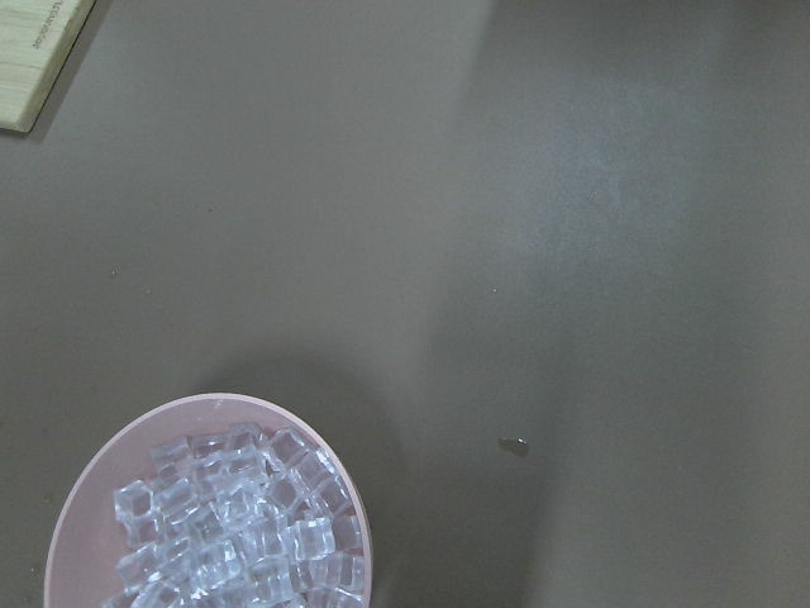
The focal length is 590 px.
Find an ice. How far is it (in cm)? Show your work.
Position in the image: (133, 499)
Endpoints: (115, 506), (151, 493)
Size in the image = sqrt((151 - 115)**2 + (506 - 493)**2) = 38 px
True size ~ 2.4 cm
Depth = focal length * true size / size in the image = 590 * 2.4 / 38 = 37.3 cm
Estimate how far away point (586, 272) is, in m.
0.44
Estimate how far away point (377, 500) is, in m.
0.42
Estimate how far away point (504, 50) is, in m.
0.51
